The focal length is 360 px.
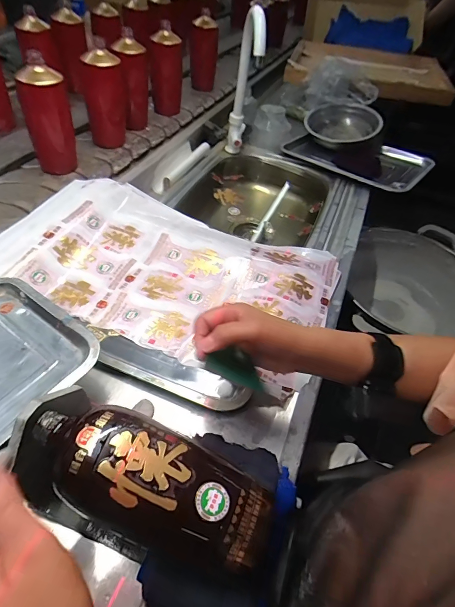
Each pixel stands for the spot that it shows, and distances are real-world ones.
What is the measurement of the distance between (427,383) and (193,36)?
3.836ft

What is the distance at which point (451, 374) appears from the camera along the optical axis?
36.4 centimetres

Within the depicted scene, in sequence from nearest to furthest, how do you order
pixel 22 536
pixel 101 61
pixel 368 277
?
1. pixel 22 536
2. pixel 101 61
3. pixel 368 277

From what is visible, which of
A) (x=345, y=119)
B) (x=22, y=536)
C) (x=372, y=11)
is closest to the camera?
(x=22, y=536)

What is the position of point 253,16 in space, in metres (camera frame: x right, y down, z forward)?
(0.047, -0.525, 0.653)

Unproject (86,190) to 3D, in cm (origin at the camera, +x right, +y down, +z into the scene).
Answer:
(-27.4, -22.1, 69.3)

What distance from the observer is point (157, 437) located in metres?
0.292

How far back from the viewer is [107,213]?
0.674m

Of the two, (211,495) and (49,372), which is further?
(49,372)

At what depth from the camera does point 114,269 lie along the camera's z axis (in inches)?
24.06

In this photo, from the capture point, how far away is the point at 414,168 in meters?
1.005

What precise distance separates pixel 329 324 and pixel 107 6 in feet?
3.650

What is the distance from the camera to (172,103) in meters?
1.021

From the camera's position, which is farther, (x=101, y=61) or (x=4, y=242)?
(x=101, y=61)

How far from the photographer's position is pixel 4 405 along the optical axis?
1.247 ft

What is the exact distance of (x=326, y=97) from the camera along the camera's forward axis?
1.074 metres

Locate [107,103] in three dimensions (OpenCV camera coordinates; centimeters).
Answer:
(-27.0, -45.0, 80.3)

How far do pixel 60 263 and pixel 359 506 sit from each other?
533 millimetres

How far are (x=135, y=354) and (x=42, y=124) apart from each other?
520mm

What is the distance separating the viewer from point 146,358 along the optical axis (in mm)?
495

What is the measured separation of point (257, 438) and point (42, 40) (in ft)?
3.466

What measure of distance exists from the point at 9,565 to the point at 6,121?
961 mm

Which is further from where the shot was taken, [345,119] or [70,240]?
[345,119]
